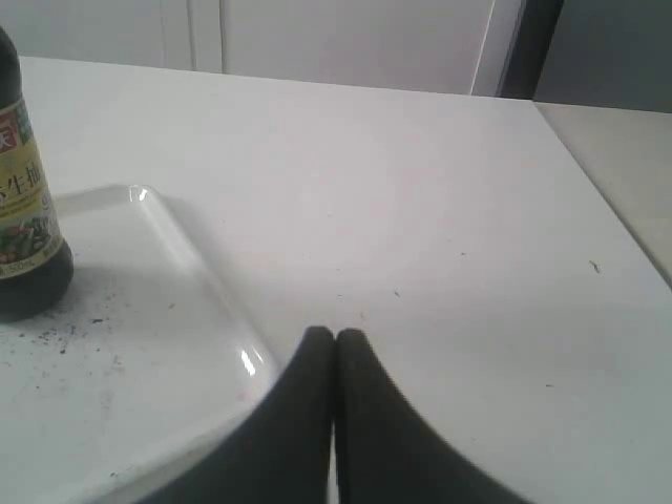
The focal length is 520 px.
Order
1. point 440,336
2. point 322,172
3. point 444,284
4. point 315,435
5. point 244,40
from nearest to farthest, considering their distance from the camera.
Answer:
point 315,435
point 440,336
point 444,284
point 322,172
point 244,40

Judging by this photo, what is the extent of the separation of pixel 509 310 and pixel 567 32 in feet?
2.428

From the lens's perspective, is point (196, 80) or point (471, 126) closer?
point (471, 126)

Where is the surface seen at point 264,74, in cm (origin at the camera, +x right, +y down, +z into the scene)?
(-13.1, -29.2, 96.6)

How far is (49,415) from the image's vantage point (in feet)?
0.889

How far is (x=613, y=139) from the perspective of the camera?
0.627 meters

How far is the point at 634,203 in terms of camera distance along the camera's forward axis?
509mm

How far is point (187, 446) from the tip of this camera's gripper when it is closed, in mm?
178

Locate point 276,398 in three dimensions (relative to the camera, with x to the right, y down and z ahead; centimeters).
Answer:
(-0.9, 2.7, 8.5)

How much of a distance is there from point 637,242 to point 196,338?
378 millimetres

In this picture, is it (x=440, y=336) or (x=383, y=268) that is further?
(x=383, y=268)

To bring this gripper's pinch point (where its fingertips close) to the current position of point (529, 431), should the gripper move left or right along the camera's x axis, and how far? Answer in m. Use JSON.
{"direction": "right", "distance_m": 0.109}

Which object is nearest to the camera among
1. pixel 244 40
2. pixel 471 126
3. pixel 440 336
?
pixel 440 336

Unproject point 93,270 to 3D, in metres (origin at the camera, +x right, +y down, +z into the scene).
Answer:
(-0.167, 0.027, 0.362)

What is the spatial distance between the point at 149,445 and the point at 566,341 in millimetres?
263

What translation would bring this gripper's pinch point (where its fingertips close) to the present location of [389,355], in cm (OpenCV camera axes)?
(3.5, 4.6, 20.4)

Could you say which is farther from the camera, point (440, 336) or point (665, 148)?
point (665, 148)

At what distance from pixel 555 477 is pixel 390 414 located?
0.777 ft

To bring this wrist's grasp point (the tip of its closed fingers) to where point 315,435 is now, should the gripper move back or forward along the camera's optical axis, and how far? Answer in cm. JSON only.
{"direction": "back", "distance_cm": 4.3}

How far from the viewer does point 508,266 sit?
40.6cm

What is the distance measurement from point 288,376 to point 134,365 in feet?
0.788

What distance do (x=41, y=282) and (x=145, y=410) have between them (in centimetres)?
10.2

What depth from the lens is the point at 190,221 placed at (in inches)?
16.55

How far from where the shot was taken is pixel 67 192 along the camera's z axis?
0.417m

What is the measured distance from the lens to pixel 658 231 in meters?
0.471

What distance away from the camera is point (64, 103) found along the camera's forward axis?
577 millimetres

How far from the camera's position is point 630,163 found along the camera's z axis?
57.8 centimetres
